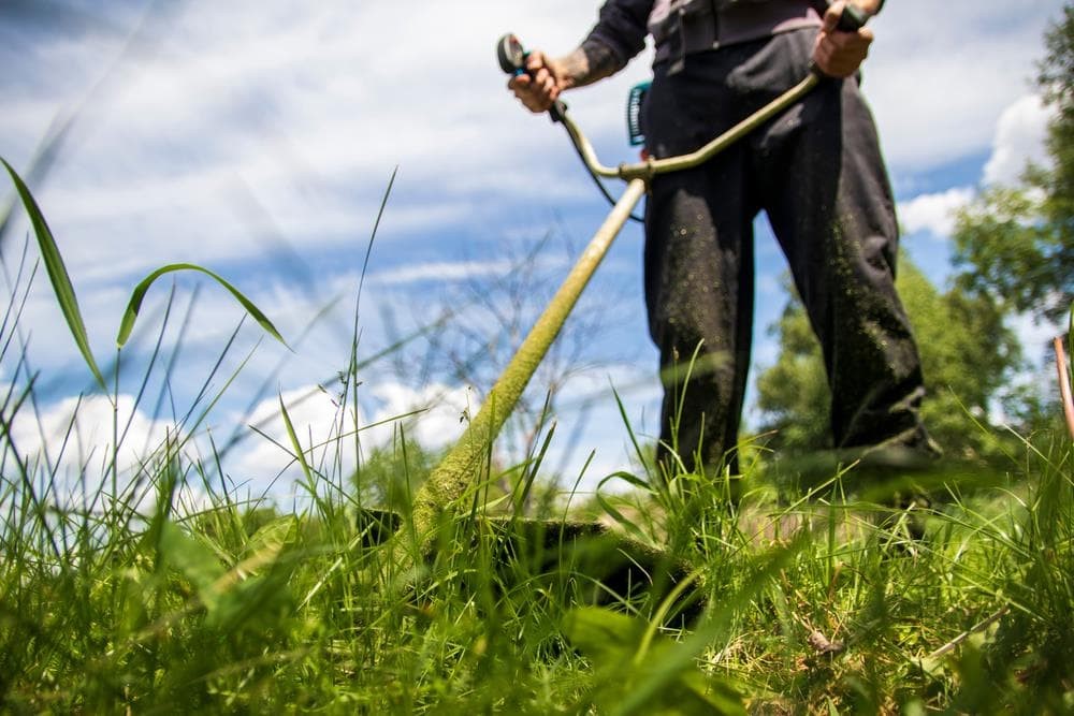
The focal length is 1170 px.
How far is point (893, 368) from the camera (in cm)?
190.5
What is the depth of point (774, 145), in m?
2.013
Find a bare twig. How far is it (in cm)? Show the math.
Position in the image: (969, 633)
Endpoints: (929, 658), (1010, 608)
Span in pixels = sqrt((1010 - 929)^2 + (658 - 608)^2) = 95 px
Actual span ≈ 9.5 cm
Depth = focal length * actual span / span in pixels = 1170 * 9.5 / 95 = 117.0 cm
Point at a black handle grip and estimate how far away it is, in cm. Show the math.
Position in the image: (519, 67)
Endpoints: (499, 39), (562, 120)
Span in pixels = sqrt((562 - 499)^2 + (120 - 39)^2) = 103 px
Actual span ≈ 18.5 cm
Depth = focal length * actual span / span in pixels = 1170 * 18.5 / 103 = 210.1 cm
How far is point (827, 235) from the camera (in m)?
1.958
